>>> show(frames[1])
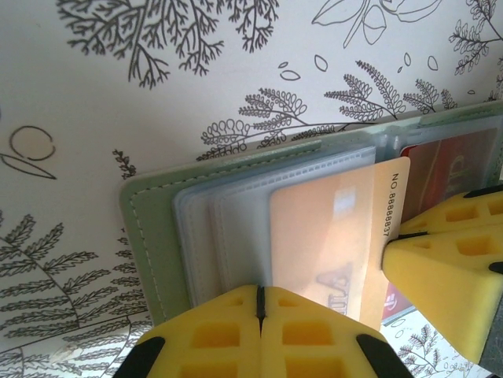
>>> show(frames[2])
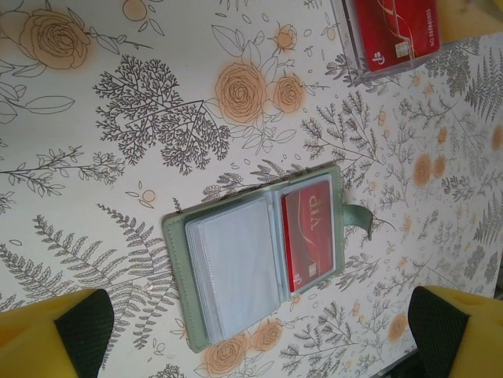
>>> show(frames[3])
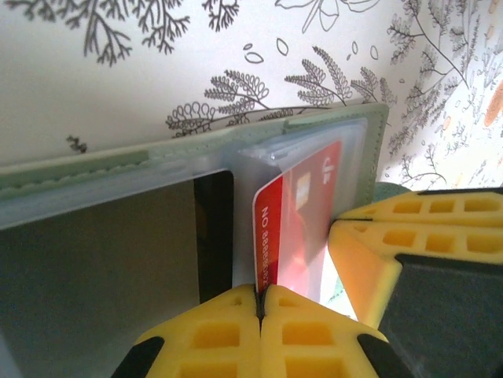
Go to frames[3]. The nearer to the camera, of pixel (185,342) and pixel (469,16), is pixel (185,342).
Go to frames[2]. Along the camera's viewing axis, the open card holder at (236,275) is 21.9 centimeters out.
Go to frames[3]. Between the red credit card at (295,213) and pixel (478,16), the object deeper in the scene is pixel (478,16).
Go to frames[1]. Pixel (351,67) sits 8.9 centimeters from the camera.
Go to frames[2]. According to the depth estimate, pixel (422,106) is 33.6 centimeters from the camera.
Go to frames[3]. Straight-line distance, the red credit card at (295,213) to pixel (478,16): 15.5 centimeters.
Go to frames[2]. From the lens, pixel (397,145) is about 32.2 centimeters away.
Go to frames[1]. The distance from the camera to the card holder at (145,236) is 7.9 centimeters.
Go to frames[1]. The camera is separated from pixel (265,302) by 7.9 centimeters.
